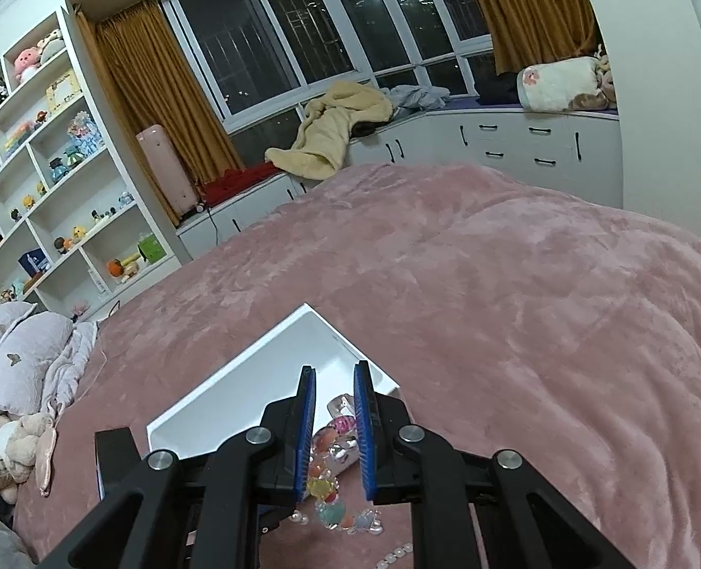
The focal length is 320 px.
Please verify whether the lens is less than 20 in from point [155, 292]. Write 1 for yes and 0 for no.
0

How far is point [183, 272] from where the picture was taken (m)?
1.130

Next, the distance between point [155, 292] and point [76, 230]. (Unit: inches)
22.4

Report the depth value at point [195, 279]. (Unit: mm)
1019

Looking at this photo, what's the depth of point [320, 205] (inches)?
42.0

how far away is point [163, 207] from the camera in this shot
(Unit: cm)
150.6

